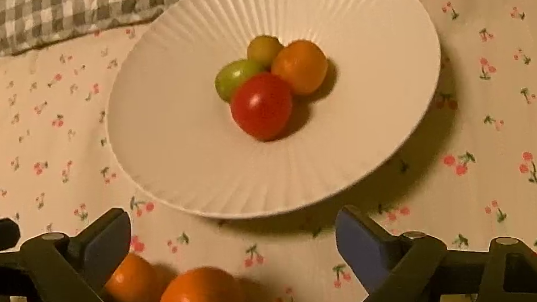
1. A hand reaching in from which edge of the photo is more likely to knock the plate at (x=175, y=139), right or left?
left
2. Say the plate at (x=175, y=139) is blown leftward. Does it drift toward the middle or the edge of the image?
the edge
